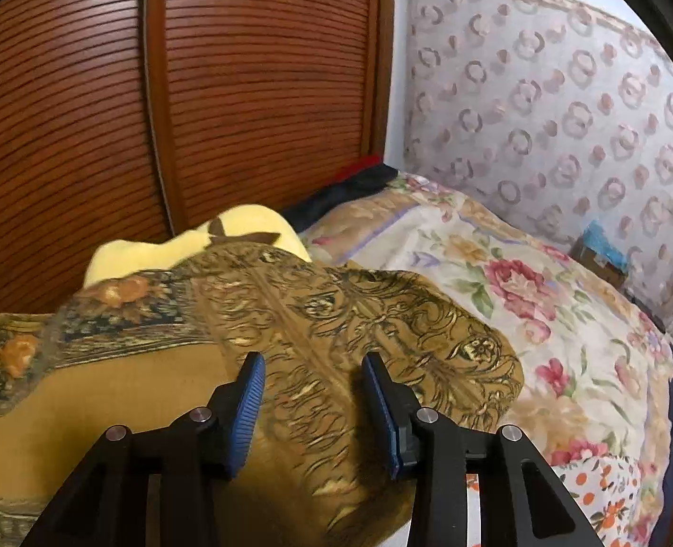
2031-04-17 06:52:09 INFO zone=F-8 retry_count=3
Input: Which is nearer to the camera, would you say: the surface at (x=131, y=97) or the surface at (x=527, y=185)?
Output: the surface at (x=131, y=97)
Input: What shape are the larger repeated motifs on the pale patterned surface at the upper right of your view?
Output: They are shaped like rings.
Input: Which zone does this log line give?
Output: The log line gives zone F-8.
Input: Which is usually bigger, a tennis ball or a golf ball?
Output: A tennis ball is usually bigger than a golf ball.
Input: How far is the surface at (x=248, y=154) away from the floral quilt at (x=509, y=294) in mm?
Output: That's roughly 762 millimeters.
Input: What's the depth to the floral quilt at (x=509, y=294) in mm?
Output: About 680 millimeters from the camera.
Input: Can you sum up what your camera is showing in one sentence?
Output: My gripper is in front of a brown patterned cushion or cloth bundle on a bed with flowery bedding, with a slatted wooden panel behind it.
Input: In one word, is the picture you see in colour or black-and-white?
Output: Colour
